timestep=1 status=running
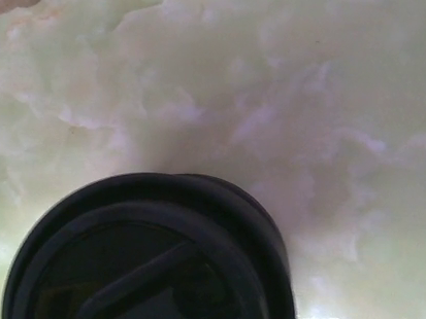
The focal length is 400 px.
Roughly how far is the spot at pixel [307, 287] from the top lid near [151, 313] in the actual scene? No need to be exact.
91 millimeters.

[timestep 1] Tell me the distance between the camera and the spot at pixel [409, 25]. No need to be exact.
175 millimeters.

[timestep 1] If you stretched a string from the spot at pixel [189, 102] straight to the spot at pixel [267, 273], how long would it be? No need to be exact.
95 millimeters.

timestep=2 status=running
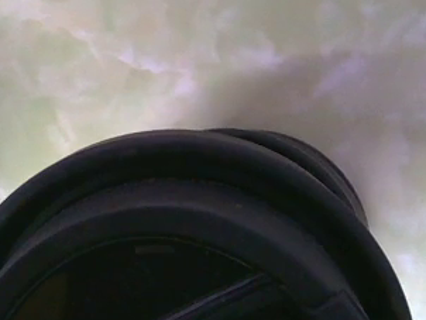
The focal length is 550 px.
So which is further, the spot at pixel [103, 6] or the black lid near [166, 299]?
The spot at pixel [103, 6].

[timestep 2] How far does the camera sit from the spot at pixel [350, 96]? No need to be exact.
223 millimeters.

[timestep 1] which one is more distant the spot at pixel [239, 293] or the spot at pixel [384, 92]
The spot at pixel [384, 92].

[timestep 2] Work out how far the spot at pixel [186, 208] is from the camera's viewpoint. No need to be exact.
82 millimeters.

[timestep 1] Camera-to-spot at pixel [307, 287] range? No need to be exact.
180 millimeters.

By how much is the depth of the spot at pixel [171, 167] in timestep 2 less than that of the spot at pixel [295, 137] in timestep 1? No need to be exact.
86 millimeters.

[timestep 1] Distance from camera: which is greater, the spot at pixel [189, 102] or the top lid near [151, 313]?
The spot at pixel [189, 102].

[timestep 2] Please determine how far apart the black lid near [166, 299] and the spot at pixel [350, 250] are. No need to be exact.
33 millimeters.

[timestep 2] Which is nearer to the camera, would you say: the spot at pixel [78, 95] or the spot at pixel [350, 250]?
The spot at pixel [350, 250].

